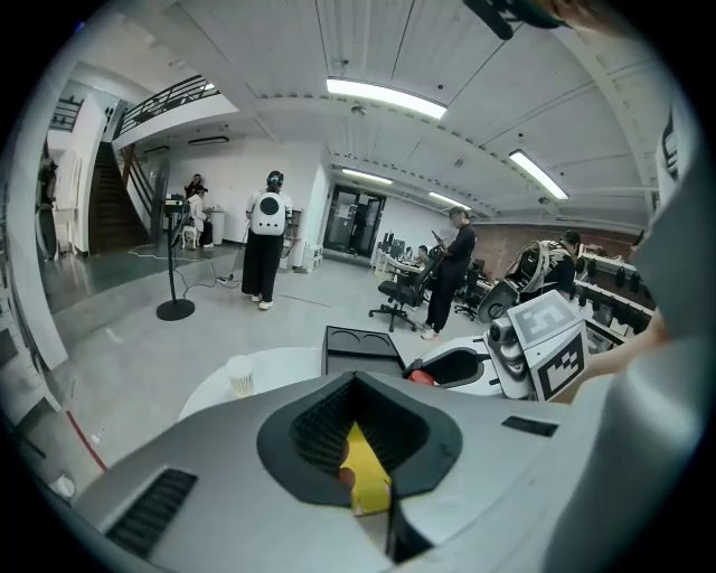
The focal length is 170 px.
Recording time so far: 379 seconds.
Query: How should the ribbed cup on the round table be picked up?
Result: Grip it gently around its sides and keep it upright so it isn't crushed or tipped over.
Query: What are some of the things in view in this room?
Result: People, office chair, staircase, ceiling lights, cup, backpack
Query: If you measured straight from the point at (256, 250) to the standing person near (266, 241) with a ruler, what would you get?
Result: 16 centimetres
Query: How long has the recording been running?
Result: The recording has been running for 379 seconds.
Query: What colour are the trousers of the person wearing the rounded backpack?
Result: The trousers are black.
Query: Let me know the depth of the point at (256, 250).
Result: 174 centimetres
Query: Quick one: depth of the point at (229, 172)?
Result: 287 centimetres
